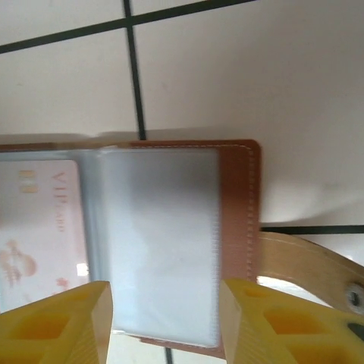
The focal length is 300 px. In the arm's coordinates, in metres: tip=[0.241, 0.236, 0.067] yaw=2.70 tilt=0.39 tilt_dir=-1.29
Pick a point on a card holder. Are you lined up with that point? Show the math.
Card holder: at (238, 197)
Where the gripper would land: (191, 239)
Offset right in the picture ≈ 0.021 m
Offset up in the picture ≈ 0.022 m
Picture right, in the arm's axes = (cos(yaw), sin(yaw)) = (cos(2.70), sin(2.70)) = (-0.904, 0.427)
Picture up, in the arm's axes = (-sin(yaw), cos(yaw)) = (-0.427, -0.904)
Move = offset right × picture right + offset up × picture up = 0.021 × (-0.904, 0.427) + 0.022 × (-0.427, -0.904) = (-0.028, -0.011) m
Target = tip + move = (0.241, 0.236) + (-0.028, -0.011) = (0.213, 0.225) m
Length of the move = √((-0.028)² + (-0.011)²) = 0.030 m
Lined up (within 0.02 m)? 0.030 ≥ 0.02, so no
